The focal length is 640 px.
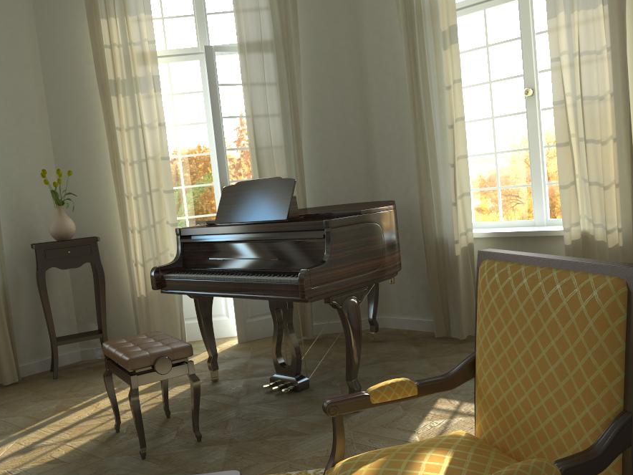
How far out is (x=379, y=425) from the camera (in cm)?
350

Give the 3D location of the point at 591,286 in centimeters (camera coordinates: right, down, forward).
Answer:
(65, 11, 149)

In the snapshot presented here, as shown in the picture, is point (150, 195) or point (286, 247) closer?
point (286, 247)

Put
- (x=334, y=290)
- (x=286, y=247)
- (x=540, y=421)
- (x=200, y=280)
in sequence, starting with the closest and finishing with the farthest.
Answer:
(x=540, y=421)
(x=334, y=290)
(x=286, y=247)
(x=200, y=280)

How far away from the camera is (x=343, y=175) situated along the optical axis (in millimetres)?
5773

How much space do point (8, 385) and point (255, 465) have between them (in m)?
2.99

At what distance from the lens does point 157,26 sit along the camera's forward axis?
19.5ft

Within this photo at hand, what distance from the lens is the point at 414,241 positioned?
18.2 feet

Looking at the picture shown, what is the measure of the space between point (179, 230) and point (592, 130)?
2916 millimetres

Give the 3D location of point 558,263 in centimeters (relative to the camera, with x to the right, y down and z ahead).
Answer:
(63, 7, 164)

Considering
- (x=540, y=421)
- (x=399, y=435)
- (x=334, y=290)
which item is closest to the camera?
(x=540, y=421)

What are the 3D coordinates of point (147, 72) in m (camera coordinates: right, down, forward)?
(-1.46, -1.43, 5.52)

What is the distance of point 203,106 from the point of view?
5998mm

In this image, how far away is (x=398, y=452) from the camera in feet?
5.81

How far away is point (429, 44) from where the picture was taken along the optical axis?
5.02m

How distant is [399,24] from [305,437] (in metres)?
3.38

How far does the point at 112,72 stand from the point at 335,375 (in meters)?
3.18

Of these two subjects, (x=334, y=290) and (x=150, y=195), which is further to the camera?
(x=150, y=195)

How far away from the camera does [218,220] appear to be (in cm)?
433

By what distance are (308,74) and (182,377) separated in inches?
111

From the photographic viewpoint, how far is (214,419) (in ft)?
12.7

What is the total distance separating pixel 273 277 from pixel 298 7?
300 cm

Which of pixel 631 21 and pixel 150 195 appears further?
pixel 150 195
